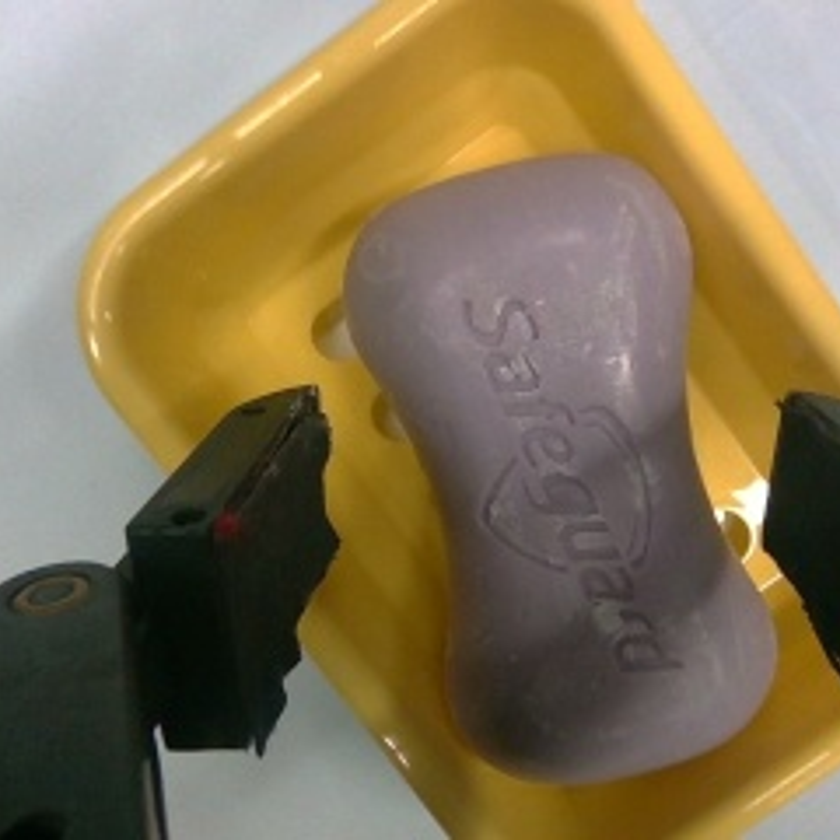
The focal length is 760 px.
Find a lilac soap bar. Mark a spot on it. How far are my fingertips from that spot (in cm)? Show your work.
Where the fingertips would meet: at (544, 471), depth ≈ 11.4 cm
Lilac soap bar: at (519, 271), depth ≈ 10.0 cm
Forward = object depth − fingertip depth = 10.0 − 11.4 = -1.4 cm
Right of the fingertips ≈ -0.4 cm
Down from the fingertips ≈ -2.7 cm
Total distance = √(forward² + right² + down²) = √((-1.4)² + (-0.4)² + (-2.7)²) = 3.1 cm
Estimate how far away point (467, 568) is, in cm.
9.5
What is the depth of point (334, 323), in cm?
13.0
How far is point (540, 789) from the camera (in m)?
0.127
